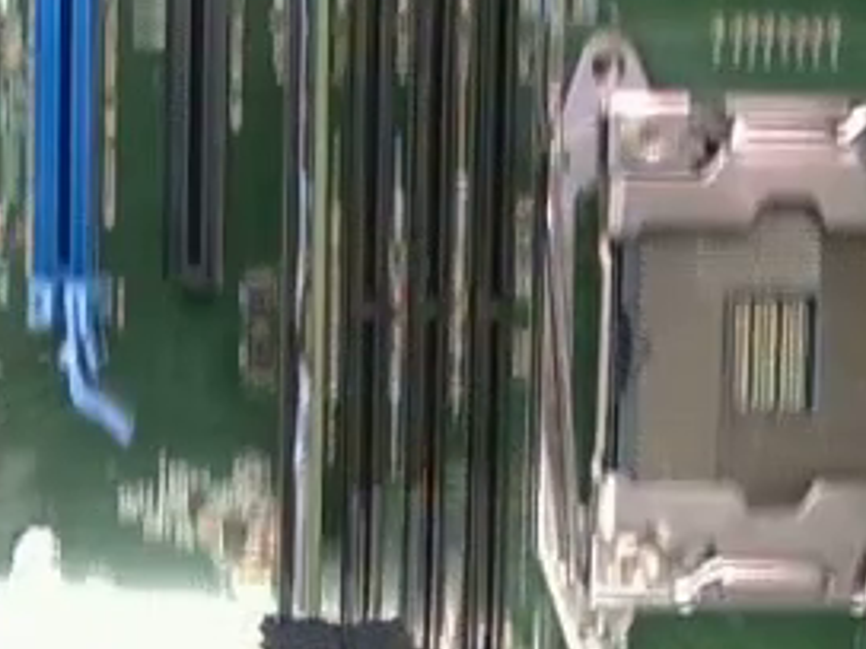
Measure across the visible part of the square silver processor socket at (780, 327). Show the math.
Actual span ≈ 8.5 cm
Edges: (780, 97), (780, 609)
Span in the image = 609 - 97 = 512 px
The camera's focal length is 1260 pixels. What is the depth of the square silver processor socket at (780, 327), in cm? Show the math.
Distance from the camera = focal length × actual span / span in the image = 1260 × 8.5 / 512 = 20.9 cm
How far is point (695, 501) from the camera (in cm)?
20.6
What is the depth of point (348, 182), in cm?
20.5
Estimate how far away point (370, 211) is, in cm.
20.6
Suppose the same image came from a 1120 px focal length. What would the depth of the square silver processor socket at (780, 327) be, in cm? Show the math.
Distance from the camera = focal length × actual span / span in the image = 1120 × 8.5 / 512 = 18.6 cm
